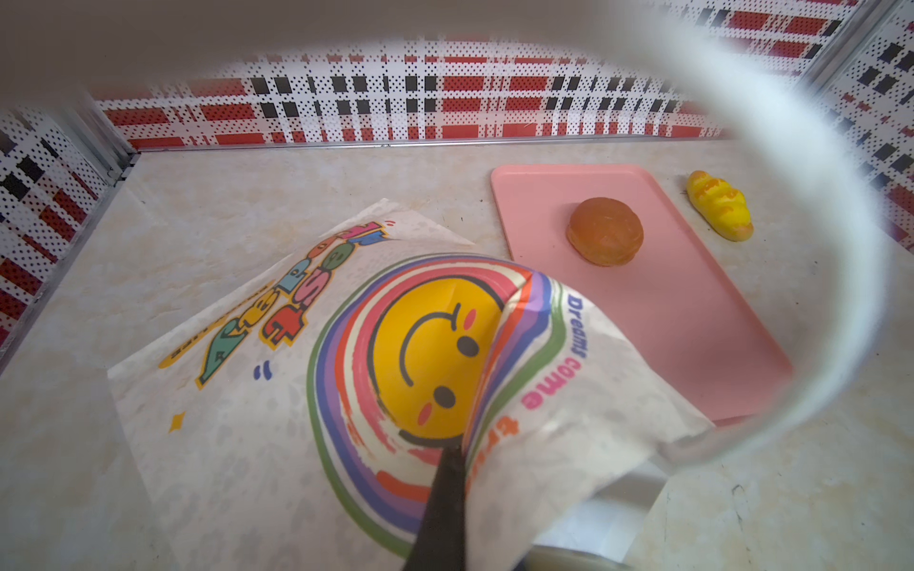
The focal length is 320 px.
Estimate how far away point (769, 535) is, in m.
0.261
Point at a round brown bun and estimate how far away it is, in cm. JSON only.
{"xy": [604, 232], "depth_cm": 38.6}
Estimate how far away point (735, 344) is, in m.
0.358
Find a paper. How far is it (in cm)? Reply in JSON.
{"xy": [395, 346], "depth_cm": 13.0}
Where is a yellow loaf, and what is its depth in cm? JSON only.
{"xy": [715, 199], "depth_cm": 46.7}
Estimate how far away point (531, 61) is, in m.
0.525
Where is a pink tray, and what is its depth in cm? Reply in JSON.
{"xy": [671, 298], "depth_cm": 38.7}
